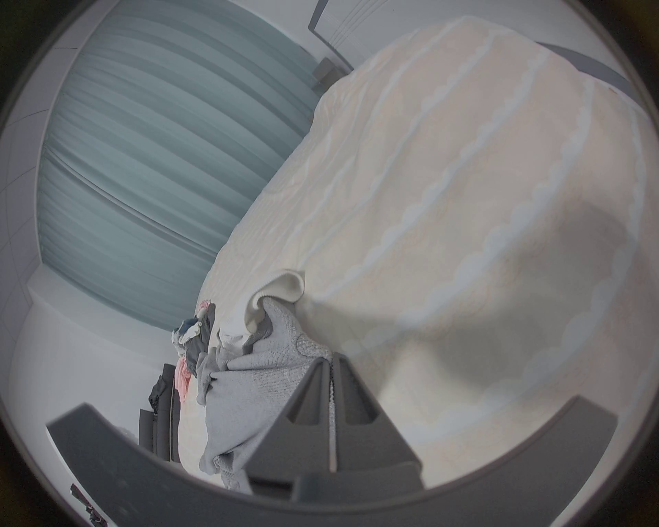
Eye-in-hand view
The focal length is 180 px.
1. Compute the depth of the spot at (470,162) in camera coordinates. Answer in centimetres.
Somewhere near 11.7 cm.
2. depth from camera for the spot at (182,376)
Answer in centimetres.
The depth is 62.1 cm.
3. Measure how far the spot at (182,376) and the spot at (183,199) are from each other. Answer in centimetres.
Looks like 124.3 cm.
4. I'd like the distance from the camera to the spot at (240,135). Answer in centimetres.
That's 100.1 cm.
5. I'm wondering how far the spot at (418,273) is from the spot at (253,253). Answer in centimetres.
Roughly 49.8 cm in a straight line.
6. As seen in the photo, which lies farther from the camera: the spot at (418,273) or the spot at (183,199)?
The spot at (183,199) is further.
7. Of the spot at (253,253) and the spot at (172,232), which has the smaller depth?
It's the spot at (253,253).
